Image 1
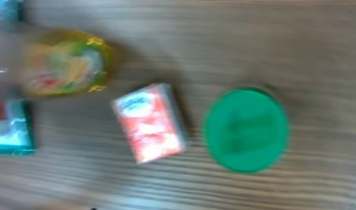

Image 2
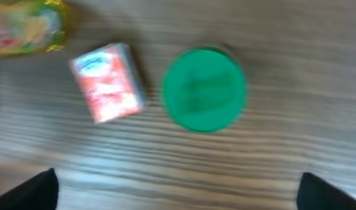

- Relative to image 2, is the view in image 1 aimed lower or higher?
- Higher
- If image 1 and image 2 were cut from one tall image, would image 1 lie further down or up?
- Up
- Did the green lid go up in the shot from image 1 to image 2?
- Yes
